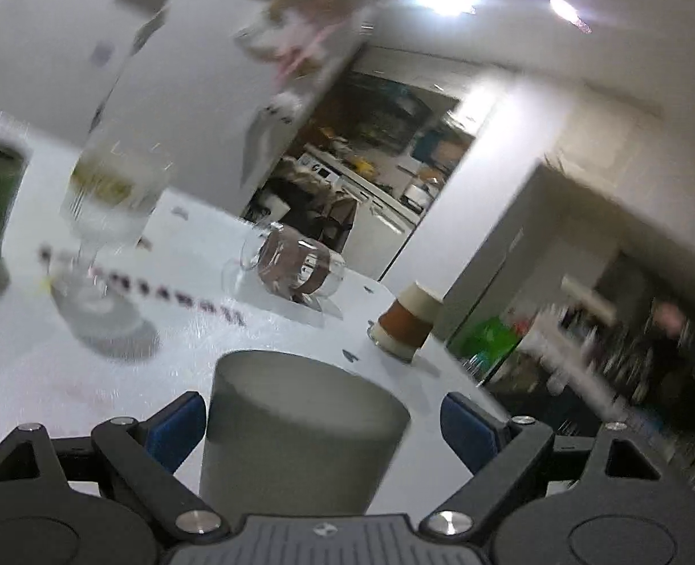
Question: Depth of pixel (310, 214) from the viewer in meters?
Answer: It's 1.55 metres away.

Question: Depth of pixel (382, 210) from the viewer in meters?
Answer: It's 2.49 metres away.

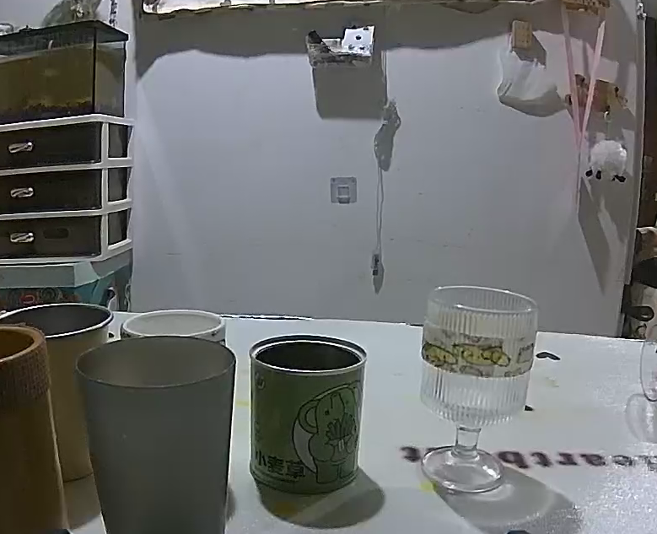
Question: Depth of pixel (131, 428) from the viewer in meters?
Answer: It's 0.25 metres away.

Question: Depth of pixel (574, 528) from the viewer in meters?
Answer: It's 0.34 metres away.

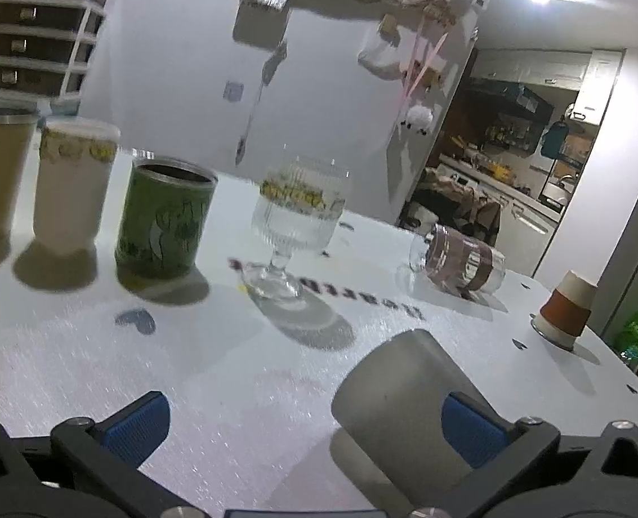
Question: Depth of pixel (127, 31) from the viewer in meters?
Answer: It's 1.03 metres away.

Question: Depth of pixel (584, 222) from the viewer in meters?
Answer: It's 1.78 metres away.

